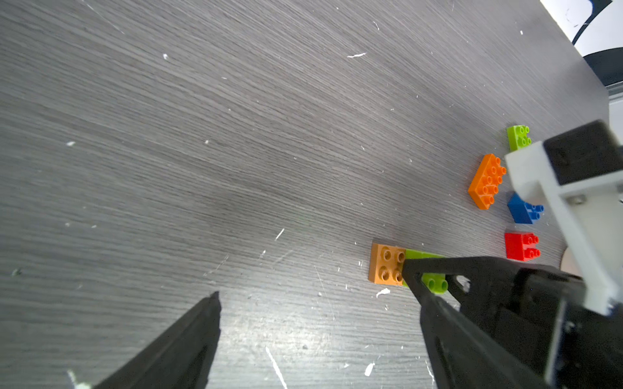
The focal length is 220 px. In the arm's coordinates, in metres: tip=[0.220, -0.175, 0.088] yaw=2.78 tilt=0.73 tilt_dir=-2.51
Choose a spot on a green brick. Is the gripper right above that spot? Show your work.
Green brick: pixel (520, 138)
Going straight down, the gripper lands at: (271, 272)
Gap right in the picture: about 0.352 m
Gap up in the picture: about 0.141 m
Picture right, in the arm's axes = (cos(yaw), sin(yaw)) = (cos(2.78), sin(2.78)) = (-0.935, 0.354)
Picture up, in the arm's axes = (-sin(yaw), cos(yaw)) = (-0.354, -0.935)
Move = gap right * picture right + gap up * picture up = 0.352 * (-0.935, 0.354) + 0.141 * (-0.354, -0.935) = (-0.379, -0.007) m
Target = tip + move = (0.220, -0.175) + (-0.379, -0.007) = (-0.159, -0.182) m
Distance to move = sqrt((-0.379)^2 + (-0.007)^2) = 0.379 m
Lined up (within 0.02 m)? 0.379 >= 0.02, so no
